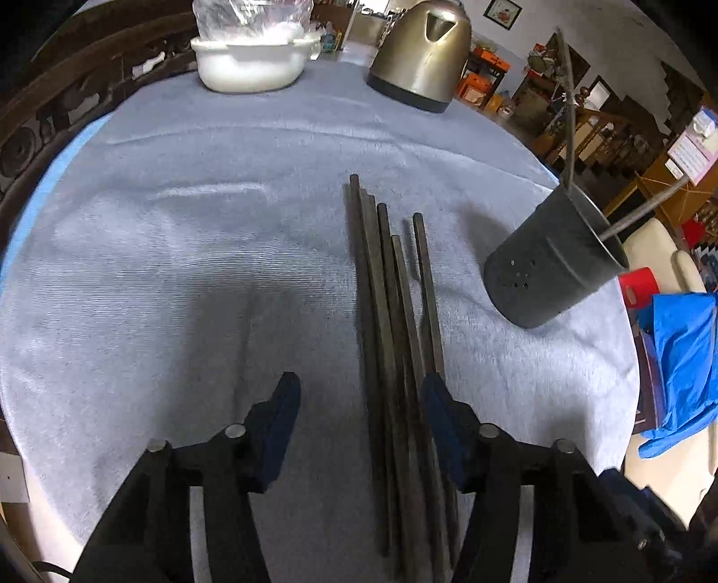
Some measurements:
**Question:** The utensil holder at pixel <552, 269> — depth in cm?
**Answer:** Close to 14.3 centimeters.

**Question:** The cloth-covered table at pixel <180, 251> — depth in cm?
**Answer:** Close to 14.2 centimeters.

**Question:** The surface at <282, 244> — depth in cm?
**Answer:** Close to 16.5 centimeters.

**Question:** The surface at <416, 503> — depth in cm?
**Answer:** Close to 11.4 centimeters.

**Question:** The surface at <286, 251> — depth in cm?
**Answer:** Close to 16.3 centimeters.

**Question:** The surface at <207, 102> — depth in cm?
**Answer:** Close to 22.9 centimeters.

**Question:** How far away from the viewer does the surface at <509, 97> sit in cm?
**Answer:** Maybe 290.2 centimeters.

